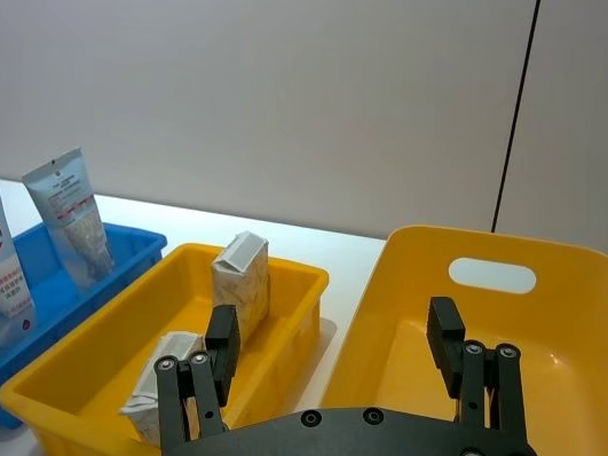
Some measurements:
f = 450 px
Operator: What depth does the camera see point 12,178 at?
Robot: 877 millimeters
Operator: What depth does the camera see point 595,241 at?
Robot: 568 millimeters
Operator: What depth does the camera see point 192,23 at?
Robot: 606 millimeters
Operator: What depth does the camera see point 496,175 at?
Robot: 571 millimeters
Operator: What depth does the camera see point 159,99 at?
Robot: 679 millimeters
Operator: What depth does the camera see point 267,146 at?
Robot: 660 millimeters
